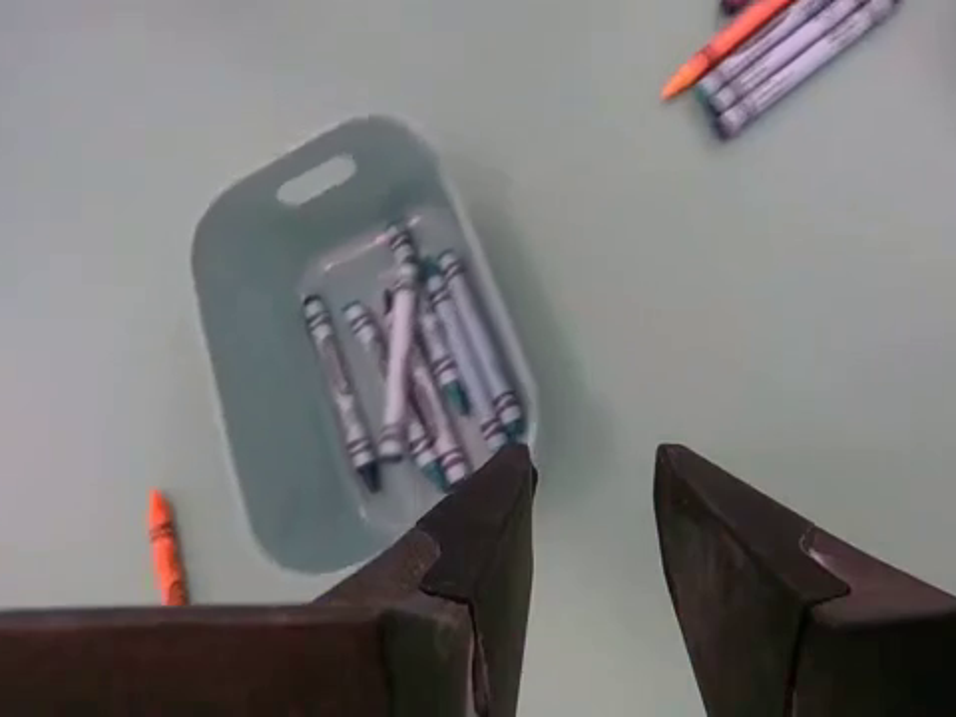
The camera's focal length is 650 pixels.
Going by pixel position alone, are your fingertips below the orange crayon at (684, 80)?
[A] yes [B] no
[A]
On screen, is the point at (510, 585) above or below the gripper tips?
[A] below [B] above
[A]
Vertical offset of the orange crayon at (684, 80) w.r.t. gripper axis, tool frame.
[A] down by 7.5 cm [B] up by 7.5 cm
[B]
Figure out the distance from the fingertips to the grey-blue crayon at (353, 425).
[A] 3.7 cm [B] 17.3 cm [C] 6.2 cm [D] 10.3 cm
[B]
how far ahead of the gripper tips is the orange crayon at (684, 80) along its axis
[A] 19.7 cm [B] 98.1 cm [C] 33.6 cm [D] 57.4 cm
[A]
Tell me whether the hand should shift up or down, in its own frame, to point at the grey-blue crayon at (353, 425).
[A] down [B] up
[A]
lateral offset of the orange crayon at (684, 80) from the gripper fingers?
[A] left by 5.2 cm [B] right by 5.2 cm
[B]
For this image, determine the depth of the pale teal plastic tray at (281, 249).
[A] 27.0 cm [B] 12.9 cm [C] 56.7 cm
[A]
